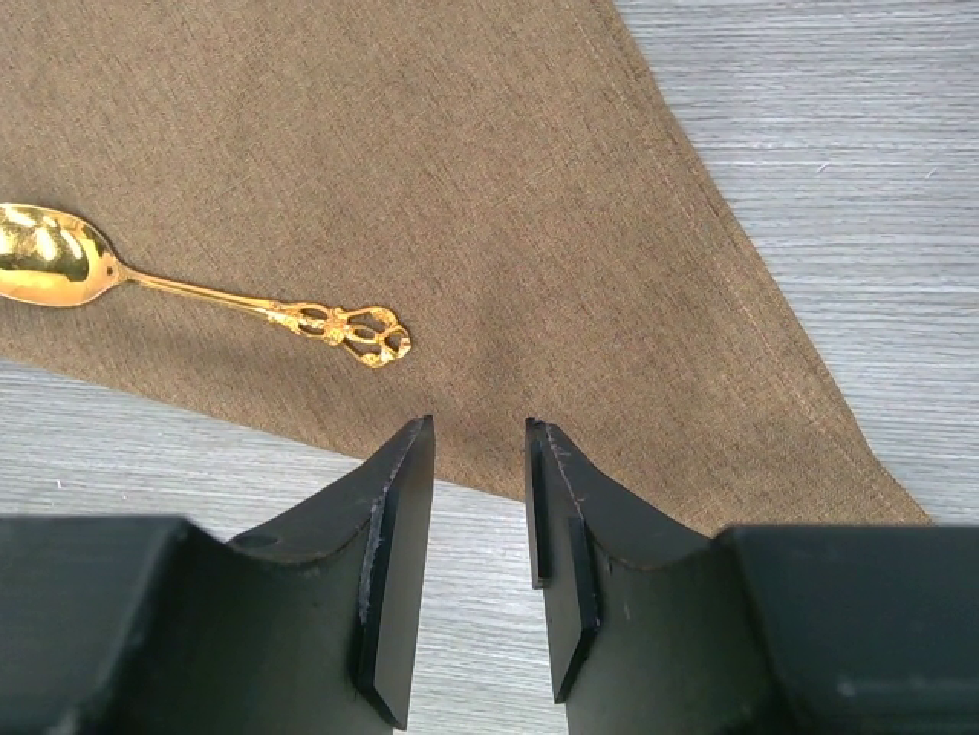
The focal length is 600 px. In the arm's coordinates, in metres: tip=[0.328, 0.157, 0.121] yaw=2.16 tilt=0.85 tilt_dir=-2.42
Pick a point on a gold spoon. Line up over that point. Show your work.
Gold spoon: pixel (58, 261)
Going straight down, the gripper lands at: (521, 401)
Offset right in the picture ≈ -0.198 m
Offset up in the picture ≈ 0.058 m
Picture right, in the arm's axes = (cos(yaw), sin(yaw)) = (cos(2.16), sin(2.16)) = (-0.556, 0.831)
Picture up, in the arm's axes = (-sin(yaw), cos(yaw)) = (-0.831, -0.556)
Move = offset right × picture right + offset up × picture up = -0.198 × (-0.556, 0.831) + 0.058 × (-0.831, -0.556) = (0.062, -0.197) m
Target = tip + move = (0.328, 0.157) + (0.062, -0.197) = (0.390, -0.040) m
Length of the move = √(0.062² + (-0.197)²) = 0.207 m
Lined up before moving (within 0.02 m)? 0.207 ≥ 0.02, so no
